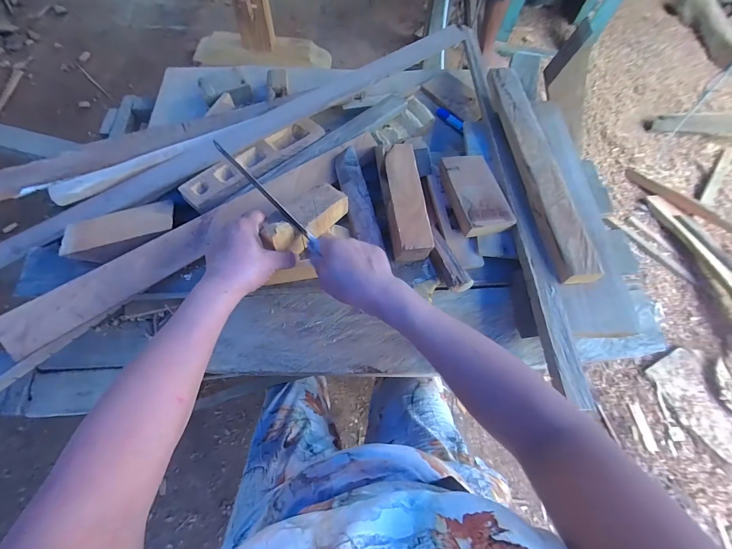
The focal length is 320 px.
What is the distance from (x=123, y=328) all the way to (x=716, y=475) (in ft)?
5.833

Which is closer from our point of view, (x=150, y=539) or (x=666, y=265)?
(x=150, y=539)

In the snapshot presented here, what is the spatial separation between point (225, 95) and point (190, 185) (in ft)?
0.891

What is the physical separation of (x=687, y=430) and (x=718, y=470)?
0.495 feet

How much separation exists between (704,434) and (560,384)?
1.269 metres

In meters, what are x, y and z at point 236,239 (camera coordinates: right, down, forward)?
(-0.144, -0.039, 0.356)

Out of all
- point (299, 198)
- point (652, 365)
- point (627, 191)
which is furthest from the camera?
point (627, 191)

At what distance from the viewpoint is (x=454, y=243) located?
1.644ft

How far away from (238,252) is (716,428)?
164.6 cm

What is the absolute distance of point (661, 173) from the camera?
171.7 cm

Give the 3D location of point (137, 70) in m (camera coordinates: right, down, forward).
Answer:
(-1.284, -1.148, 1.808)

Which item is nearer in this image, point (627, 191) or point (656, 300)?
point (656, 300)

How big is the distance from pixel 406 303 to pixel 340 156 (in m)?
0.331

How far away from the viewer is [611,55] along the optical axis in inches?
81.73

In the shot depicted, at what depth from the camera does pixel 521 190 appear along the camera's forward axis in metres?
0.529

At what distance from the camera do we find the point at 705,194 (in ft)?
5.726

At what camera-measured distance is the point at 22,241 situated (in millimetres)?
508

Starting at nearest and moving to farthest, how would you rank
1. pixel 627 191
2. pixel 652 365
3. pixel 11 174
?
pixel 11 174
pixel 652 365
pixel 627 191

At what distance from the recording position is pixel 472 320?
0.477 metres

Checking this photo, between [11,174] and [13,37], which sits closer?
[11,174]

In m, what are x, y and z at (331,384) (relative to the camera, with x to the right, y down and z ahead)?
(-0.113, 0.359, 1.051)

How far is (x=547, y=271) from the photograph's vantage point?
0.455 metres

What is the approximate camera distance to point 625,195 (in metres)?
1.572
